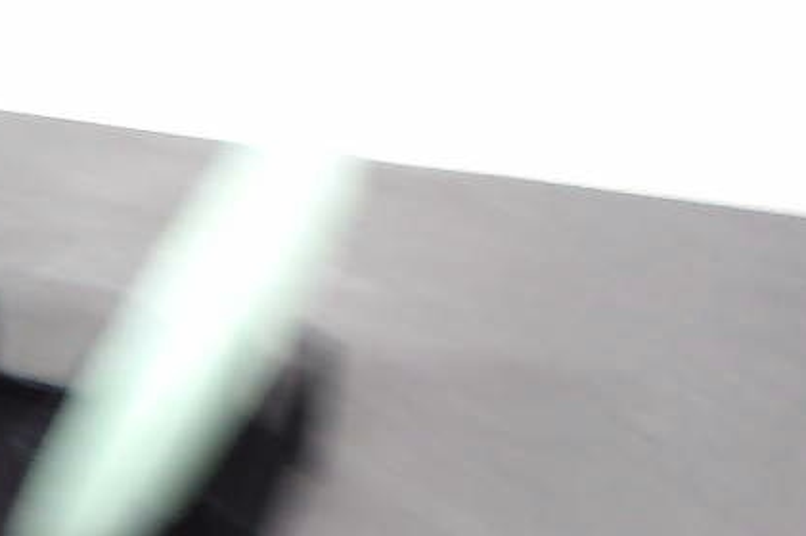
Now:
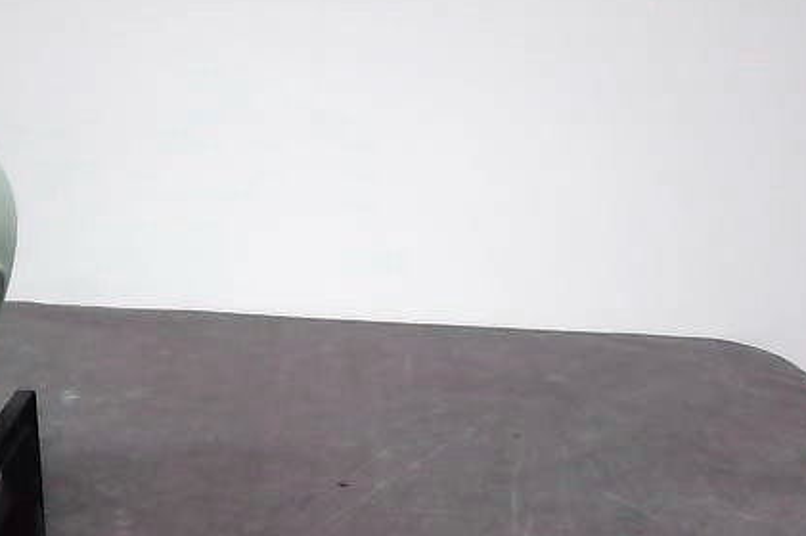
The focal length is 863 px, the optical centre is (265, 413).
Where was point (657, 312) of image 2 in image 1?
out of view
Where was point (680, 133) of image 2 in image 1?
out of view
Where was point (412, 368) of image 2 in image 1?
[742, 277]
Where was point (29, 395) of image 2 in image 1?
[326, 330]
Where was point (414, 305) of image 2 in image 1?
[758, 187]
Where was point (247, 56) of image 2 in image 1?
out of view
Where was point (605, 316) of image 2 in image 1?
out of view
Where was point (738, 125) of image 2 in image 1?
out of view
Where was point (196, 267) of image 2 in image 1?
[501, 118]
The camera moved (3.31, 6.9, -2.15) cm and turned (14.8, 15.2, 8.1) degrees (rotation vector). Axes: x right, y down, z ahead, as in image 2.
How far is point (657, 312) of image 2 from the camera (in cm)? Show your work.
Match in image 1: out of view, so can't triangulate
Depth by eye ≈ 74.1 cm
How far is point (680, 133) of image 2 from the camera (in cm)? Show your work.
Match in image 1: out of view, so can't triangulate
Depth by eye ≈ 68.2 cm
